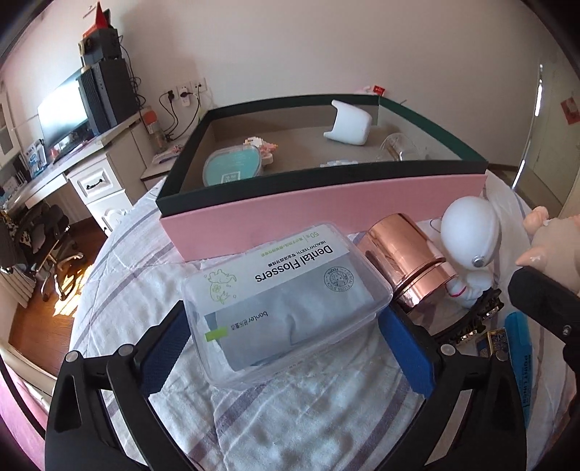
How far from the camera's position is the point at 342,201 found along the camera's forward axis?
0.471 ft

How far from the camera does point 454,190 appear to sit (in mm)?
149

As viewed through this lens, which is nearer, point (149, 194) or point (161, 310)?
point (161, 310)

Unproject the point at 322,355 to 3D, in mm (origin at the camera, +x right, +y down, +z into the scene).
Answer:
(20, 63, 107)

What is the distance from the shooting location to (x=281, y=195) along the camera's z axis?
0.438ft

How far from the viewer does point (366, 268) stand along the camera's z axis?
10.1cm

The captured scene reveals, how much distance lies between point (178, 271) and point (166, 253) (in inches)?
1.01

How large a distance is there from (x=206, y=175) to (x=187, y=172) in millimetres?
18

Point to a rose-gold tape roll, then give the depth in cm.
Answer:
(410, 261), 10.1 cm

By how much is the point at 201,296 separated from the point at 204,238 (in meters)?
0.063

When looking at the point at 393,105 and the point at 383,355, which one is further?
the point at 393,105

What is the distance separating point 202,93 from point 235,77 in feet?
0.688

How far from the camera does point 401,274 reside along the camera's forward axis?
0.099m

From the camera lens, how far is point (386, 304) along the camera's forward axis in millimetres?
94

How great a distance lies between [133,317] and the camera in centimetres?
12.6

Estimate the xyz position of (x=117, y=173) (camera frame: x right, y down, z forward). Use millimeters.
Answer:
(-728, -286, 745)

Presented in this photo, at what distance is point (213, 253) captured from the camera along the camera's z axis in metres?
0.160

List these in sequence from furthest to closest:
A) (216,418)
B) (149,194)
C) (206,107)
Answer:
(206,107), (149,194), (216,418)
